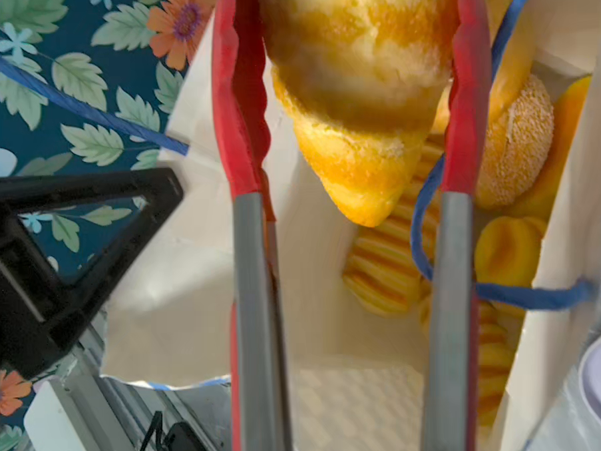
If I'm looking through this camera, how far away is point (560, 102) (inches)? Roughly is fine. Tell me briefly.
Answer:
The depth of point (560, 102) is 12 inches.
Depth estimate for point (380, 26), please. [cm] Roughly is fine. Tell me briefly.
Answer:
Point (380, 26) appears at a camera distance of 11 centimeters.
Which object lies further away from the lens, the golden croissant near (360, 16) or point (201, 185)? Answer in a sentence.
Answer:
In terms of distance to the camera, between the golden croissant near (360, 16) and point (201, 185) the larger belongs to point (201, 185).
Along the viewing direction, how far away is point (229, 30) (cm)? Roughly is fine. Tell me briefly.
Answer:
Point (229, 30) sits 11 centimeters from the camera.
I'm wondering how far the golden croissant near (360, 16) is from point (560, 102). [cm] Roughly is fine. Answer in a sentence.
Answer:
The distance from point (560, 102) to the golden croissant near (360, 16) is 25 centimeters.
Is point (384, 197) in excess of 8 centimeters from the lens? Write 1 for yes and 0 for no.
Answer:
1
